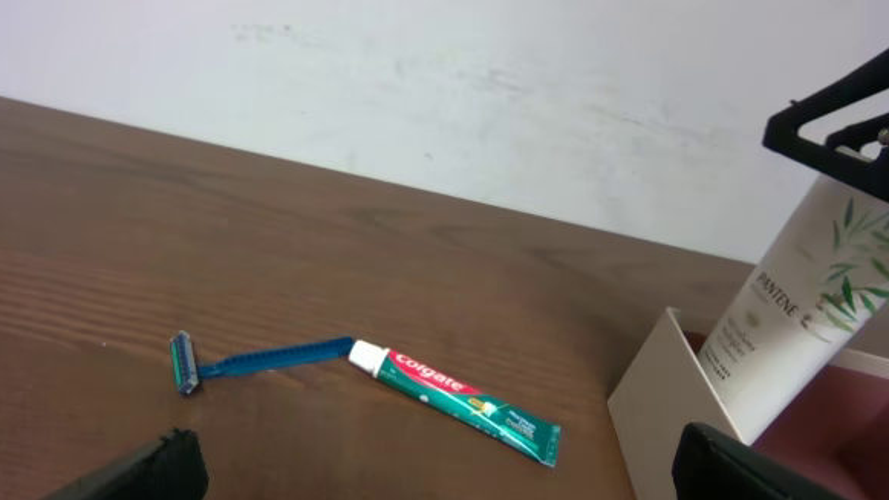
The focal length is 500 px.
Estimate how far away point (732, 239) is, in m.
0.650
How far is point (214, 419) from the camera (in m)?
0.280
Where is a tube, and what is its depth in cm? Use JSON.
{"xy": [456, 398], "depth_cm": 31.6}
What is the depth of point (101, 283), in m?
0.352
